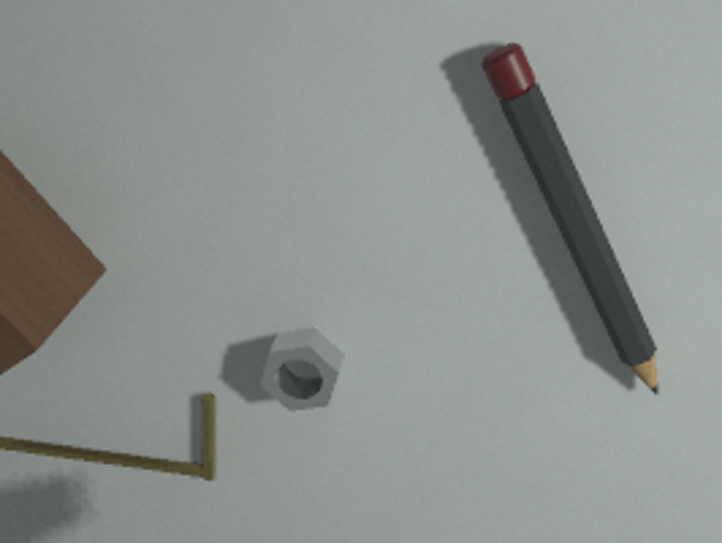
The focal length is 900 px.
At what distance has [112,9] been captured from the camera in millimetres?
216

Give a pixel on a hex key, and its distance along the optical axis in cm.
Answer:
[115, 457], 27.0 cm

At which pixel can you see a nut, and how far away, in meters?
(299, 386), 0.249 meters

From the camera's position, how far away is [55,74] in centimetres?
22.5

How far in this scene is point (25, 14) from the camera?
219 millimetres

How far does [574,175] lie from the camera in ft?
0.692

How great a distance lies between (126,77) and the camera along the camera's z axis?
0.730ft

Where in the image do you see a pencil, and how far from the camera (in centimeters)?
(571, 207), 21.2 centimeters
